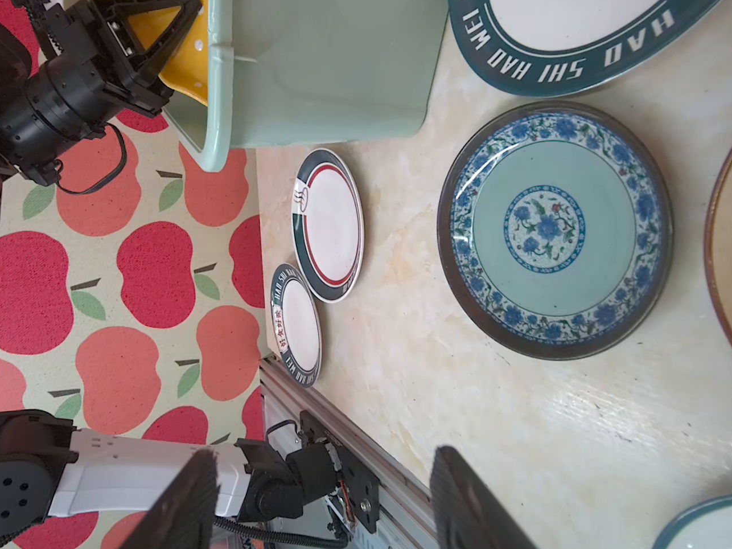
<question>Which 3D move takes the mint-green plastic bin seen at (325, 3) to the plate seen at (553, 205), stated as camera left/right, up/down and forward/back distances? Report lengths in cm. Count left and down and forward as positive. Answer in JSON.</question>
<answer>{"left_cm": -14, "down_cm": 12, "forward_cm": 0}</answer>
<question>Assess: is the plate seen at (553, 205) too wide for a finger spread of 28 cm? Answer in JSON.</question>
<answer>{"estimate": false}</answer>
